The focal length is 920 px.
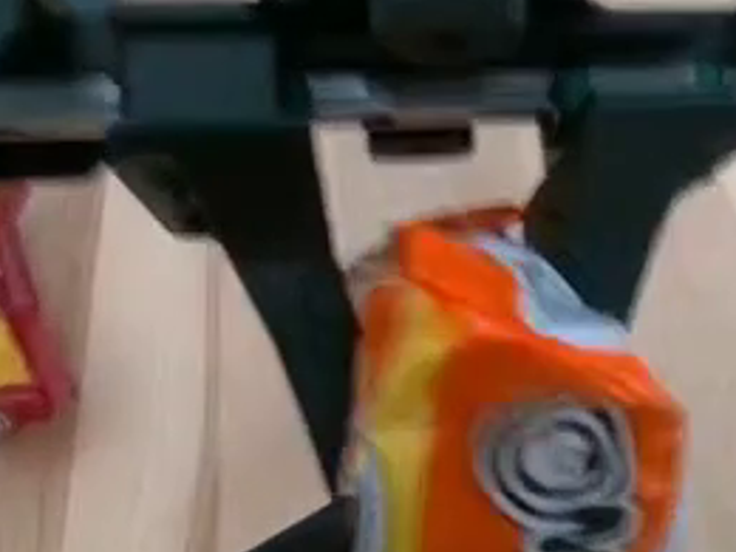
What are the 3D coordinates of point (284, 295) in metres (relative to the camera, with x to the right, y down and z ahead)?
(-0.012, 0.003, 0.145)

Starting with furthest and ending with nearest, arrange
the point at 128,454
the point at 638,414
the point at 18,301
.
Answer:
the point at 18,301 > the point at 128,454 > the point at 638,414

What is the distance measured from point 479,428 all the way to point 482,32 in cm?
7.6

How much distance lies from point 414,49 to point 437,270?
58mm

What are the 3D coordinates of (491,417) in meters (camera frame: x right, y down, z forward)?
(0.011, 0.013, 0.082)

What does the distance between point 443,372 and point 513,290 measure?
0.014 meters

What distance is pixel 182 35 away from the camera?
0.466ft

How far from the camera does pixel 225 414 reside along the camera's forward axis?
303mm

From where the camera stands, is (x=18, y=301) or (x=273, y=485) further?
(x=18, y=301)

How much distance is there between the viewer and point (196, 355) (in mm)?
322

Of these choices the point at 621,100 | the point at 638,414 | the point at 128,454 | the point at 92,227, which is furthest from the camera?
the point at 92,227

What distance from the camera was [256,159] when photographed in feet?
0.449

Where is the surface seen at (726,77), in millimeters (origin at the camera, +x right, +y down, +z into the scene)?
(61, -34, 152)

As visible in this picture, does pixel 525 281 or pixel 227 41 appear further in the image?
pixel 227 41

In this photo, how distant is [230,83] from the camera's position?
138mm

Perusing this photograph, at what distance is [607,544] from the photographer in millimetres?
81

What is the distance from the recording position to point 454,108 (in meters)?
0.156

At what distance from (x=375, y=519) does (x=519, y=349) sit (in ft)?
0.072

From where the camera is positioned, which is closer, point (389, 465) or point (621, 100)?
point (389, 465)

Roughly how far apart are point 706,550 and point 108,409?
195 millimetres

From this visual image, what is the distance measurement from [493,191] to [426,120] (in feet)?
0.634

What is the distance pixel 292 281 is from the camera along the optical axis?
145mm

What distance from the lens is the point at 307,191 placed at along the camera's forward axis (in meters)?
0.139
